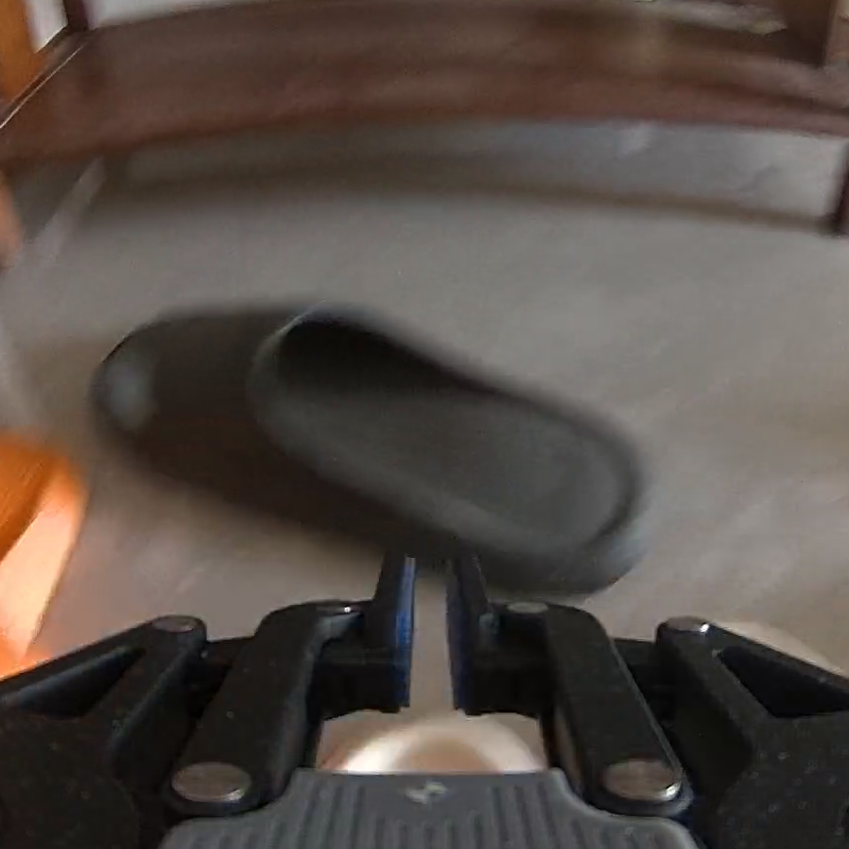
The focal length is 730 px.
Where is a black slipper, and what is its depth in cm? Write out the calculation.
Location: (394, 442)
Edges: (344, 535), (407, 333)
Span in the image = sqrt((407 - 344)**2 + (535 - 333)**2) = 212 px
Physical span ~ 9.7 cm
Depth = focal length * physical span / span in the image = 730 * 9.7 / 212 = 33.4 cm
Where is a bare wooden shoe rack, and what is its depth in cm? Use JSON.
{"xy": [394, 51], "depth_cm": 47.3}
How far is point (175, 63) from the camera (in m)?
0.48
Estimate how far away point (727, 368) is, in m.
0.39
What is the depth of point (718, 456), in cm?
34.3
